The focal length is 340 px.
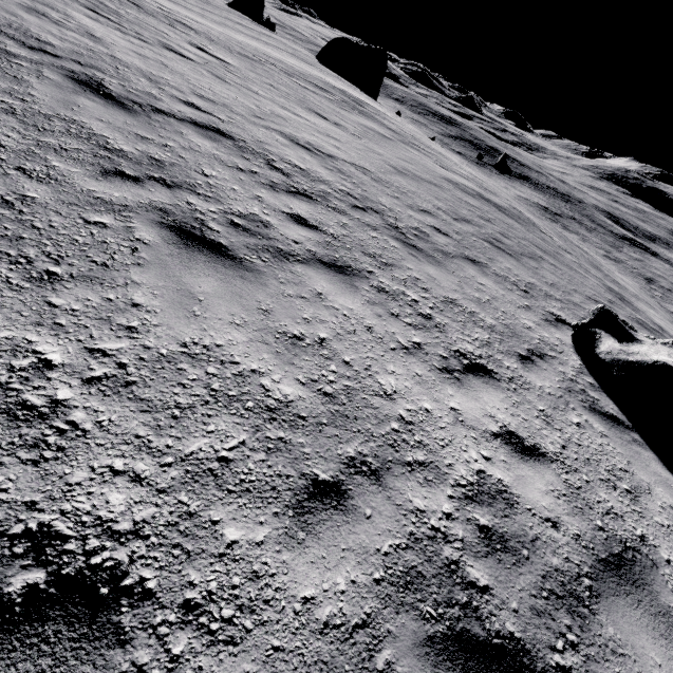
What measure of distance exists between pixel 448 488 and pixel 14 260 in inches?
147

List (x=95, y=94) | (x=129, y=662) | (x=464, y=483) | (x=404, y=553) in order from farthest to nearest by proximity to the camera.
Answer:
(x=95, y=94), (x=464, y=483), (x=404, y=553), (x=129, y=662)

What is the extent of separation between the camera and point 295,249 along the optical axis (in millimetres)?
4441

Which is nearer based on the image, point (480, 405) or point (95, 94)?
point (480, 405)

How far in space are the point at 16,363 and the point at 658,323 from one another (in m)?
22.9

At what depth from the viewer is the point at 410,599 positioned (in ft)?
6.51

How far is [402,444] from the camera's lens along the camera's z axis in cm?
279

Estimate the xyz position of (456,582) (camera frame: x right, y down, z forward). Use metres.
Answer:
(0.77, 1.58, 2.17)

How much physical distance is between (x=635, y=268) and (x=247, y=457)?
272ft

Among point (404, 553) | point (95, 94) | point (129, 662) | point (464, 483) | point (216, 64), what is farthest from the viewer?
point (216, 64)

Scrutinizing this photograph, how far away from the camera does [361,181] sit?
27.0 ft

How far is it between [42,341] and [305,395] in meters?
1.79

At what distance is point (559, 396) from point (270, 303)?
405cm

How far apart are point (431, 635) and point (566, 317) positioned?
24.3 ft

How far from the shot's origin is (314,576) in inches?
73.3

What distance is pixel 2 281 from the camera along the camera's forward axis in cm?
236

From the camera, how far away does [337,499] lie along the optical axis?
2.23 meters

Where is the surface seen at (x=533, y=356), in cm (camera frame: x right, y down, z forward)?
(304, 31, 522)

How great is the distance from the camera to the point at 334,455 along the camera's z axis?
8.04 ft

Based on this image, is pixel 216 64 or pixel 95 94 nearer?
pixel 95 94

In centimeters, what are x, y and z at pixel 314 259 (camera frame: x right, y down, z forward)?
(-29, -102, 447)

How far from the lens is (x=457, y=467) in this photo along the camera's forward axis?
2.86 metres

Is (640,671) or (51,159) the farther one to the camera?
(51,159)
